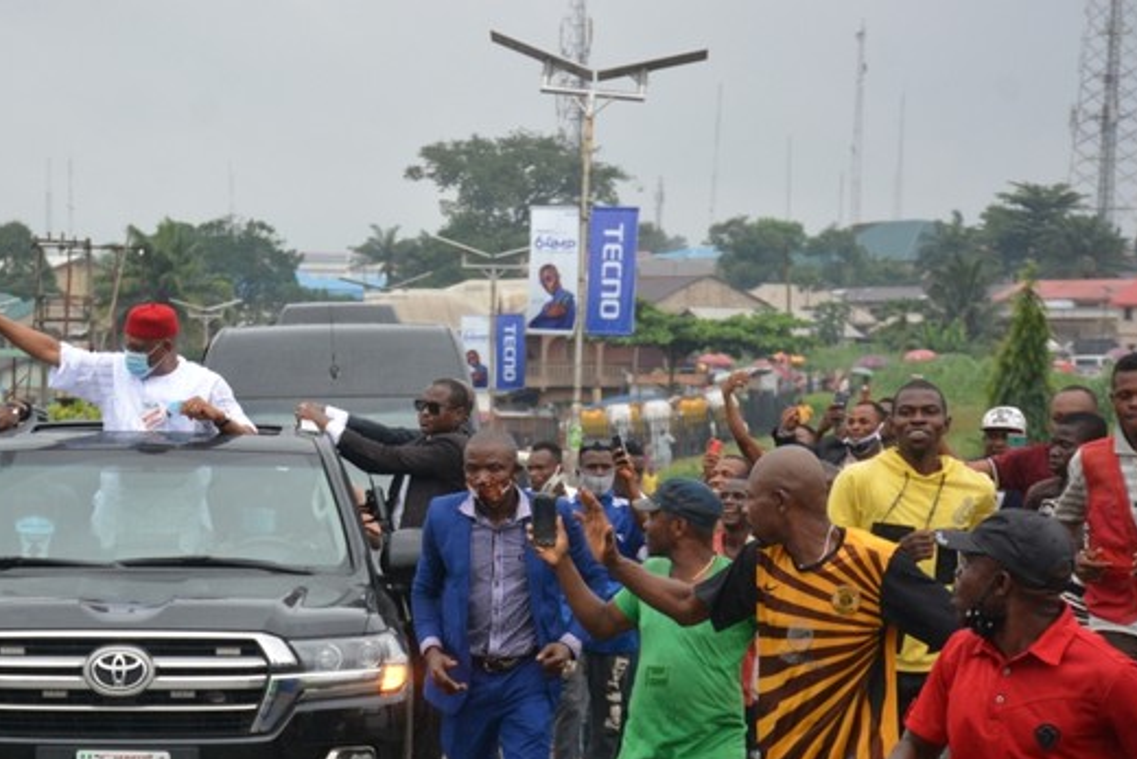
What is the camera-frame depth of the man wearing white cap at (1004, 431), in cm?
1450.0
